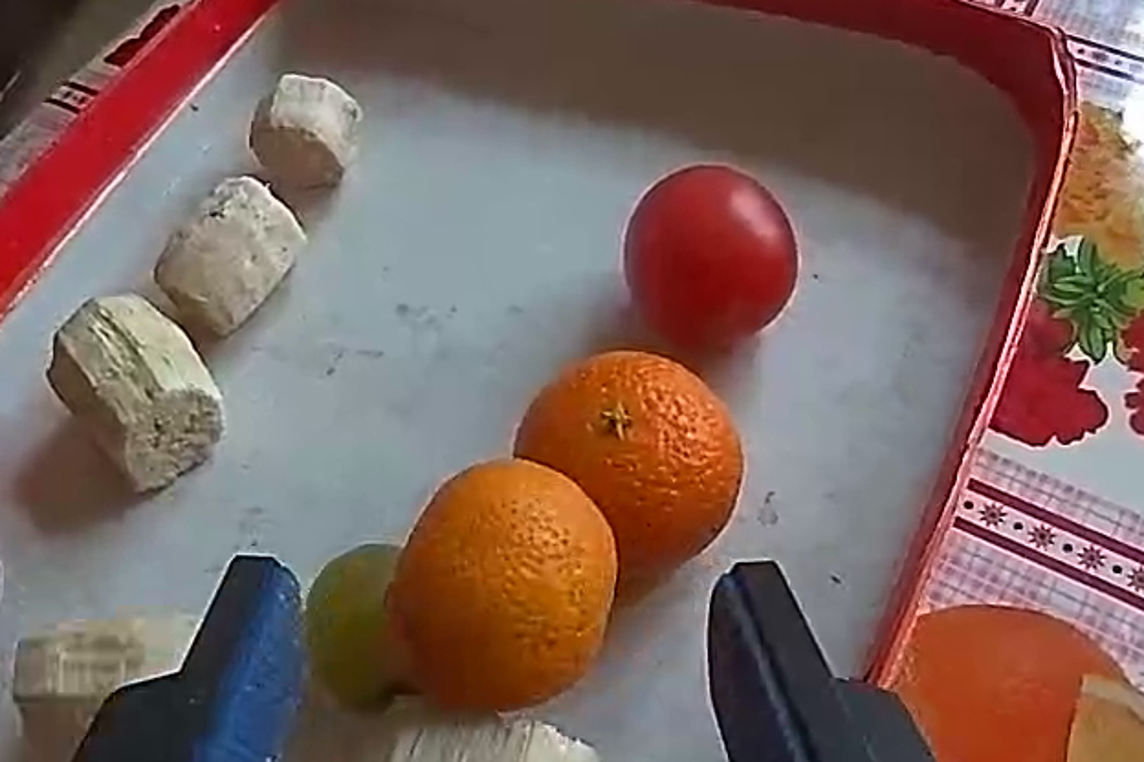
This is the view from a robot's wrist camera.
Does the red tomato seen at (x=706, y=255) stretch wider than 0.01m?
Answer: yes
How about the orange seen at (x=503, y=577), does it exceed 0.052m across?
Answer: no
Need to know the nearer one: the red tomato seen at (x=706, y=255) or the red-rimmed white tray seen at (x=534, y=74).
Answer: red tomato
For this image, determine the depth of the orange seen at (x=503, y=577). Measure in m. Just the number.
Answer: 0.143
